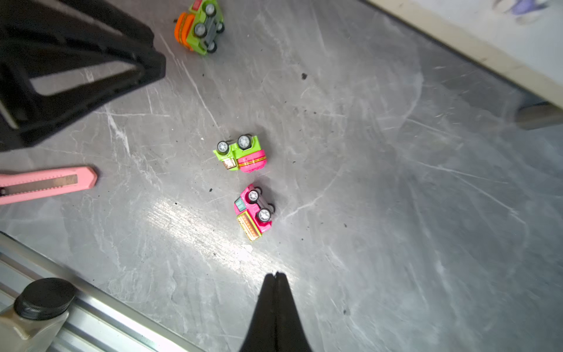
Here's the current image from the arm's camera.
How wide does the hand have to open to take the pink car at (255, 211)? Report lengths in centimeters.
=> The pink car at (255, 211): about 4.3cm.
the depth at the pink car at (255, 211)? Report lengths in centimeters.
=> 20.0cm, roughly.
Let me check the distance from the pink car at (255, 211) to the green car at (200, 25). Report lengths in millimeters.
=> Around 184mm.
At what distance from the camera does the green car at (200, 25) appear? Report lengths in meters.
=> The camera is 0.198m from the green car at (200, 25).
